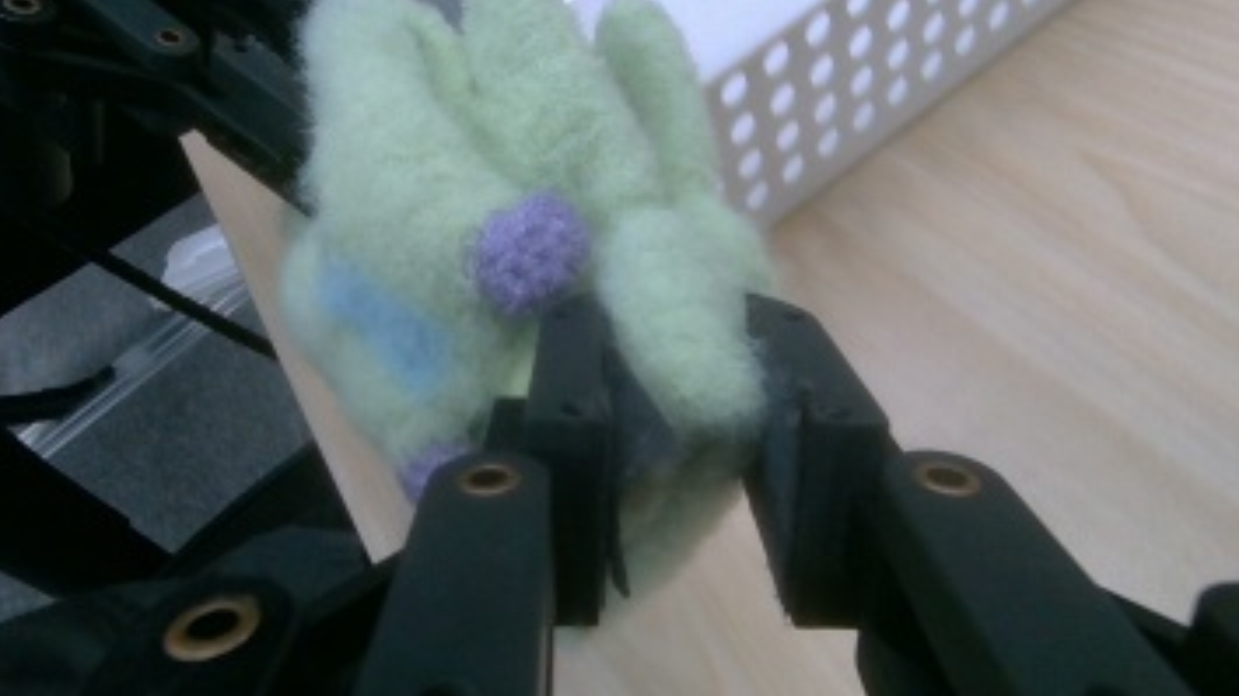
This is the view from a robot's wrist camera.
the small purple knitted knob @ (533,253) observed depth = 8 cm
